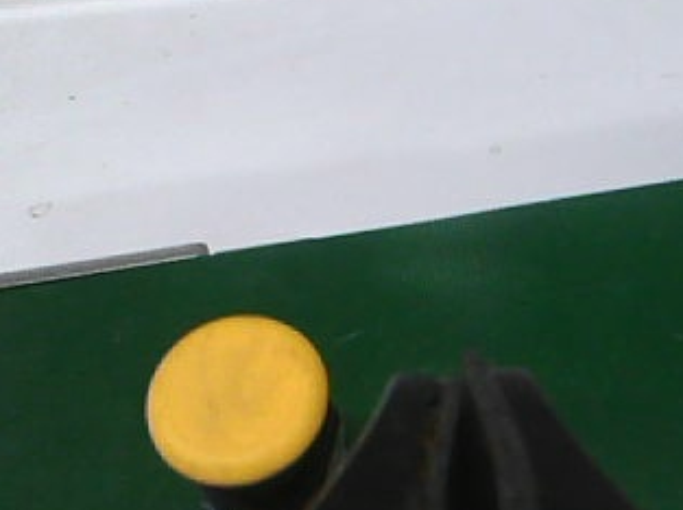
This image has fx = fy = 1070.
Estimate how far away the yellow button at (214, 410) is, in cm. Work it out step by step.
Physical span ~ 4.0 cm
Edge pixels: (154, 441), (319, 358)
Apparent span = sqrt((319 - 154)**2 + (441 - 358)**2) = 185 px
Depth = focal length * physical span / apparent span = 1070 * 4.0 / 185 = 23.1 cm
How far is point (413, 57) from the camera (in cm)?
45.1
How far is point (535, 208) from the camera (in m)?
0.332
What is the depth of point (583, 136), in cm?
42.9
